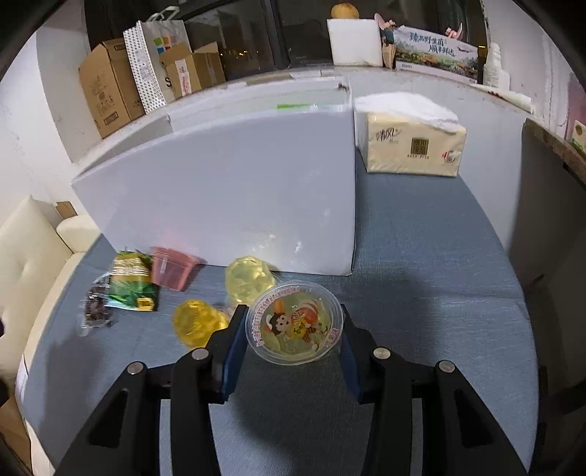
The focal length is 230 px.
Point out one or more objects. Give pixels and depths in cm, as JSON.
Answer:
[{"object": "tissue pack", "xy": [410, 145], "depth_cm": 22.0}, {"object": "cartoon lid", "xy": [294, 323], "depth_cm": 10.3}]

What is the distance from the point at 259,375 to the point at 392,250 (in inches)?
5.58

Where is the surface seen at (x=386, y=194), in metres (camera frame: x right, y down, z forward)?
(0.108, -0.064, 0.228)

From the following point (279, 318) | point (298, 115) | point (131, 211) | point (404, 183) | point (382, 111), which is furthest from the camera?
point (404, 183)

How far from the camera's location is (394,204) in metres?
0.215

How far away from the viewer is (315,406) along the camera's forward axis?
109 millimetres

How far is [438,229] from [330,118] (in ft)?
0.544

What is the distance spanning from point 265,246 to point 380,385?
11.6cm

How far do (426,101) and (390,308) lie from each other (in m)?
0.240

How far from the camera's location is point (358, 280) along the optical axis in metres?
0.162

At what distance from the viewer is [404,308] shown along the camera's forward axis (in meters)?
0.139

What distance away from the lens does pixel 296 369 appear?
0.127 m

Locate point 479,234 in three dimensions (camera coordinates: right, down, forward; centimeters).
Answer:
(19.7, -2.0, 17.0)

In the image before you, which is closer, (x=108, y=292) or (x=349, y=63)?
(x=108, y=292)

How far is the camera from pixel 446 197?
0.213 m

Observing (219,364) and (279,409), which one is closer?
(219,364)

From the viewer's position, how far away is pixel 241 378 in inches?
4.99

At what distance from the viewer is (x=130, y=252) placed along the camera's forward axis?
0.183 m
